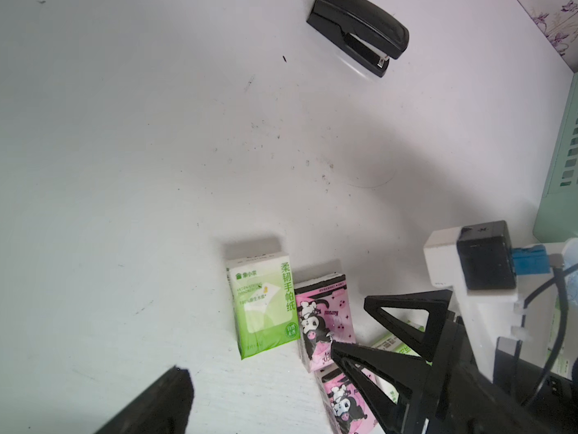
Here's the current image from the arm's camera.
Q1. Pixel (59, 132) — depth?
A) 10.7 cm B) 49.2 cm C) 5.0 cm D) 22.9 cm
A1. D

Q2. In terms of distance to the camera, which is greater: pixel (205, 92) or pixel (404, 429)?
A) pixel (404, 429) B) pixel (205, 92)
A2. B

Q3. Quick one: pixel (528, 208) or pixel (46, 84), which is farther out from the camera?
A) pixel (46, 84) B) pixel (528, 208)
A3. B

